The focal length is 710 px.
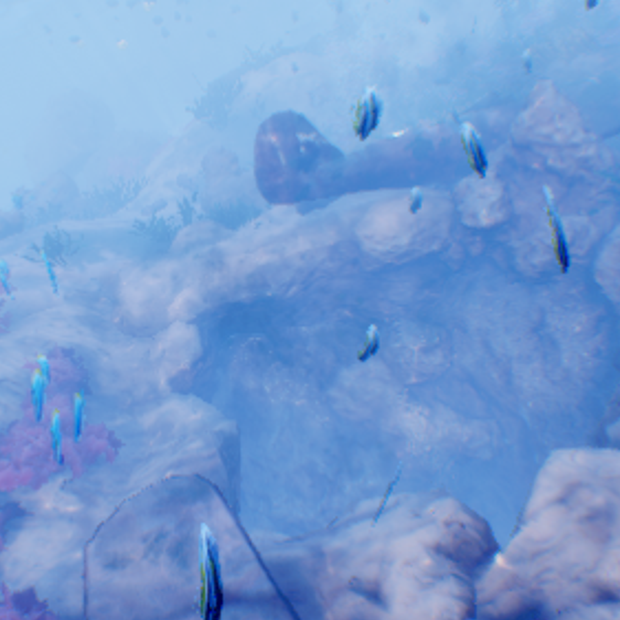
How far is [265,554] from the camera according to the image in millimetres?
8539

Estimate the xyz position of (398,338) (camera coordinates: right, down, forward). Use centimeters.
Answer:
(178, 63, 1611)

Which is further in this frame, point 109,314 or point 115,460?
point 109,314

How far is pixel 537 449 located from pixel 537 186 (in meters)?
5.15

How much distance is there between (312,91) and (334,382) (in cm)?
1704

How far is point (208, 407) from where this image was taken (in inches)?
576

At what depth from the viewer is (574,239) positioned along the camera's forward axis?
14.0 metres

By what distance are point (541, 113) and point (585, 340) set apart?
172 inches

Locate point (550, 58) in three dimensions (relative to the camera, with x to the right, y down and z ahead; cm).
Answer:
(663, -723, 2197)

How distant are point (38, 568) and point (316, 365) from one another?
29.3ft

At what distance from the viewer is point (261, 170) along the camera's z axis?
14563 mm

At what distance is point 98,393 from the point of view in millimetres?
15222

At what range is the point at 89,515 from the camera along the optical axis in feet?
36.7

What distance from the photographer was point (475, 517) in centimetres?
801

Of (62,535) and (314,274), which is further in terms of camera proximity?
(314,274)

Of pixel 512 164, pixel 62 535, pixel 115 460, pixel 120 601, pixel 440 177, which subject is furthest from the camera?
pixel 440 177

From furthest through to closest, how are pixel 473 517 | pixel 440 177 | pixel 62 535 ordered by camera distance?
pixel 440 177 > pixel 62 535 > pixel 473 517

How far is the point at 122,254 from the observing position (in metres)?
20.1

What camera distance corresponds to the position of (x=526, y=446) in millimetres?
15731

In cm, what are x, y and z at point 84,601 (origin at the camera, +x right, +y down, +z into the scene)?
(-245, 315, 731)

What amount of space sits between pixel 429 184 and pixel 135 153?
23.2m

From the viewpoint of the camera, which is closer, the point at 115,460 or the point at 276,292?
the point at 115,460

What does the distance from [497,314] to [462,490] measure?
16.7ft
